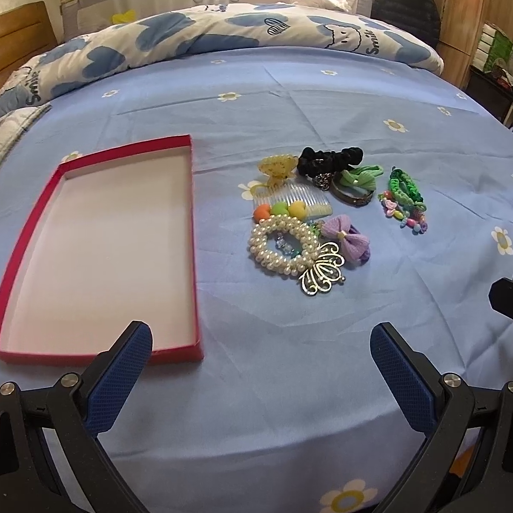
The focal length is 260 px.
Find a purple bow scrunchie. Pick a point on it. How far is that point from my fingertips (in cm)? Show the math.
Where the fingertips would meet: pixel (261, 318), depth ≈ 13.1 cm
Purple bow scrunchie: pixel (338, 229), depth ≈ 23.6 cm
Forward = object depth − fingertip depth = 23.6 − 13.1 = 10.5 cm
Right of the fingertips ≈ 7.1 cm
Down from the fingertips ≈ -5.3 cm
Distance = √(forward² + right² + down²) = √(10.5² + 7.1² + (-5.3)²) = 13.7 cm
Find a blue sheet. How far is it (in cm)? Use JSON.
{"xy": [288, 419], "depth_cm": 14.6}
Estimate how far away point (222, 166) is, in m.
0.320
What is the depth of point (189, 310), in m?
0.198
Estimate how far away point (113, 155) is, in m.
0.318
